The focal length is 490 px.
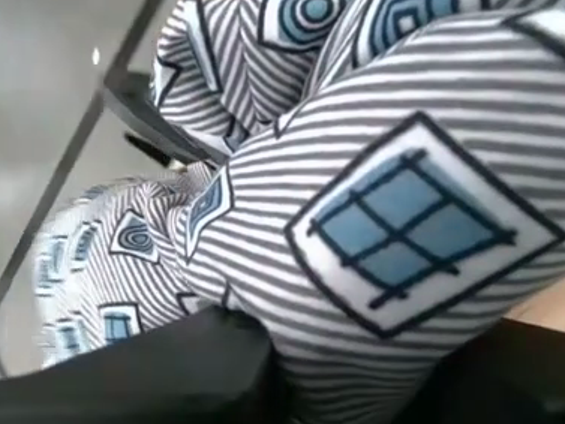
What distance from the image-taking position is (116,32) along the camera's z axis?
1.620 metres

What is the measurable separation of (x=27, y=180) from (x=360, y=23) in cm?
214.5

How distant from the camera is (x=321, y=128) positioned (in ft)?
0.224

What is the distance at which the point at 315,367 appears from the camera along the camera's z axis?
6.9cm

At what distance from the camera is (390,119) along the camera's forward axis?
60 millimetres

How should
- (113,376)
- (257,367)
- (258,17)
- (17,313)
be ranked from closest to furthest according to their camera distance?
(113,376)
(257,367)
(258,17)
(17,313)

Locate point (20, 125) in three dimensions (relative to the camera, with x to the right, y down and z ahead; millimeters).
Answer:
(-1074, -355, 1964)

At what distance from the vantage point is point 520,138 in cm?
5.3

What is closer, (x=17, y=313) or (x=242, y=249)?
(x=242, y=249)

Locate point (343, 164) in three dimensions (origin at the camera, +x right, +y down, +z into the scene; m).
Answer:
(0.008, -0.006, 0.064)

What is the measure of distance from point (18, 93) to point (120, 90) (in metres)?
2.008

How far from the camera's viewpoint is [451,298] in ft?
0.204

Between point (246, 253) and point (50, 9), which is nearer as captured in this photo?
point (246, 253)

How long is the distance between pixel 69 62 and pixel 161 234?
1.903 metres

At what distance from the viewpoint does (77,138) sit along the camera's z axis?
5.779ft

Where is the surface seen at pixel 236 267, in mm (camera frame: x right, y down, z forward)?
(-7, 9, 75)

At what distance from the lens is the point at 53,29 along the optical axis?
1.814 m

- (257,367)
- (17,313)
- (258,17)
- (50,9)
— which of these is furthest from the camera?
(17,313)

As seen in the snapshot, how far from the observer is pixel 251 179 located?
0.250 feet

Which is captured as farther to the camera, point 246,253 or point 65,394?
point 246,253
